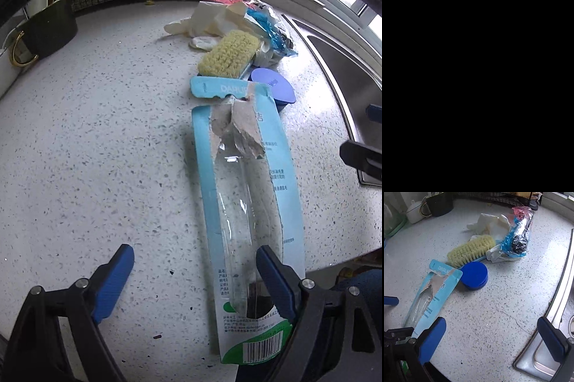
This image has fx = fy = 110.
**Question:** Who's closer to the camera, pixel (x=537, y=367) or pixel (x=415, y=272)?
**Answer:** pixel (x=537, y=367)

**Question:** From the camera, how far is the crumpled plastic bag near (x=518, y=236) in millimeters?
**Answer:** 159

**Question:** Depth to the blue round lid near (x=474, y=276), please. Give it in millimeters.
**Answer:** 169

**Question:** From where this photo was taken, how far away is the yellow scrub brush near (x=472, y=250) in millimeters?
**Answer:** 182

